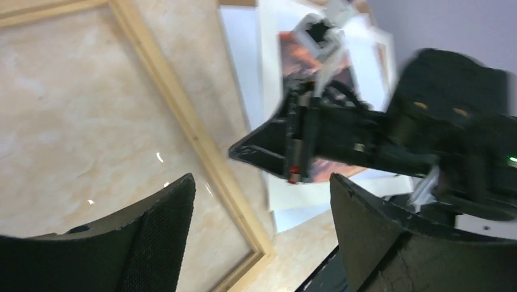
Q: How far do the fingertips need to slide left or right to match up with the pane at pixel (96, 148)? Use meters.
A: 0.191 to the left
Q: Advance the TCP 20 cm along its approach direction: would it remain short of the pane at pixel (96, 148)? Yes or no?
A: no
